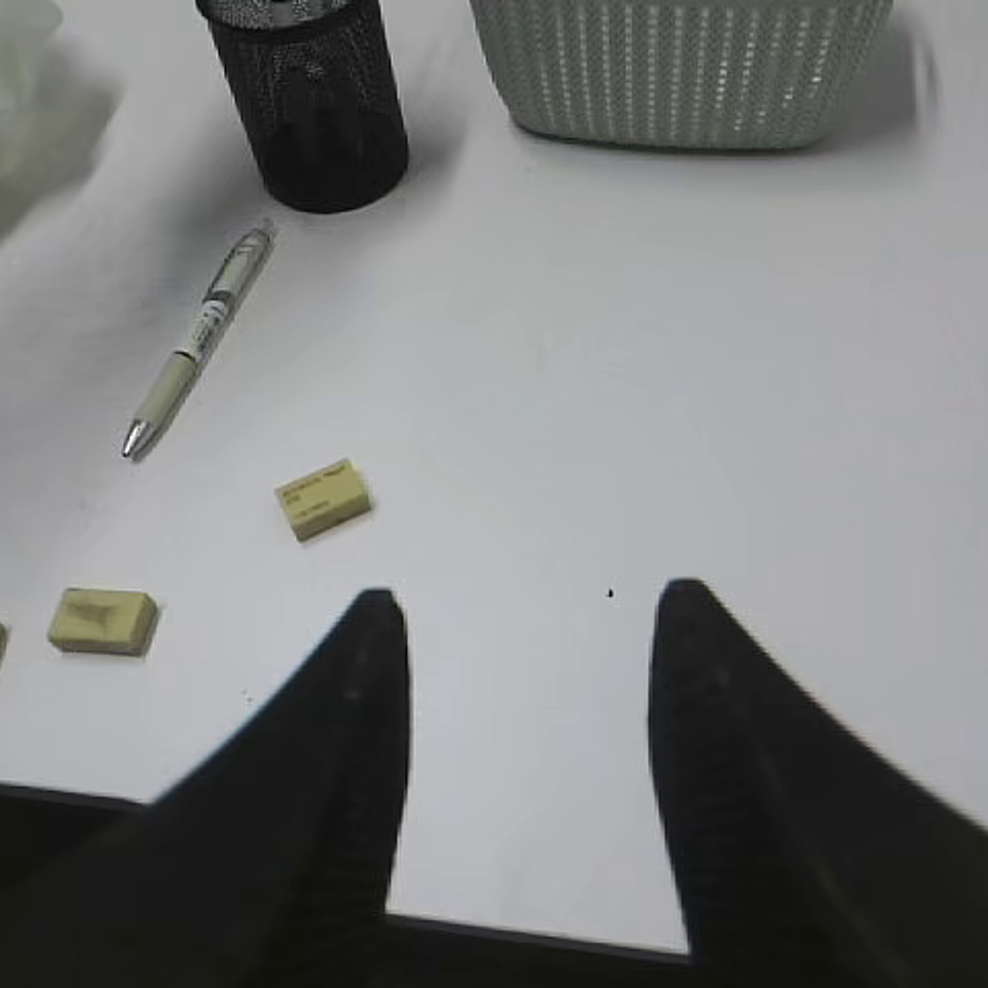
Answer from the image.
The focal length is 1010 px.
**Question:** 1 cm: is the eraser at (322,501) wider than that? Write 1 for yes and 0 for no.
**Answer:** 1

**Question:** Need the eraser at (322,501)'s length. Round it. Use a full sentence.
**Answer:** The length of the eraser at (322,501) is about 3 cm.

**Question:** How far is the holder at (301,106) from where the picture was taken? Round it. Use a full sentence.
**Answer:** The camera depth at the holder at (301,106) is 45 cm.

**Question:** Depth estimate for the loose pen at (198,340), please. Round it. Use a full sentence.
**Answer:** In camera coordinates, the loose pen at (198,340) has a depth of 44 cm.

**Question:** Based on this photo, what's the distance between the loose pen at (198,340) and the holder at (301,106)? Round it. Use a full sentence.
**Answer:** The Euclidean distance from the loose pen at (198,340) to the holder at (301,106) measures 11 cm.

